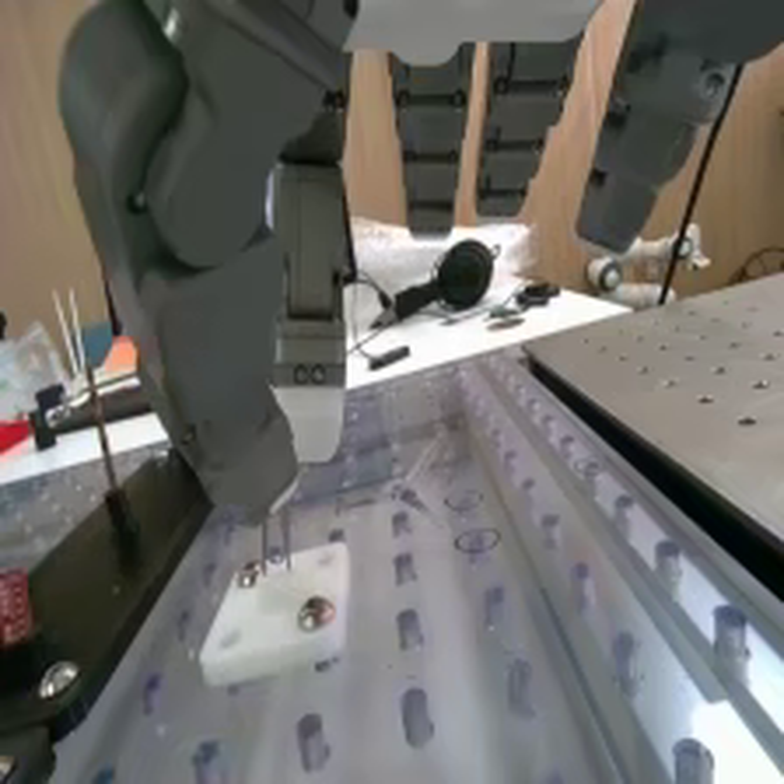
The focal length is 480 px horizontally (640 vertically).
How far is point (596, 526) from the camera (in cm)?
15.0
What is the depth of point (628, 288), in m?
2.348
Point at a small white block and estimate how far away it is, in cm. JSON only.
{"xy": [257, 631], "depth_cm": 13.2}
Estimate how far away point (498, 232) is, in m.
1.066
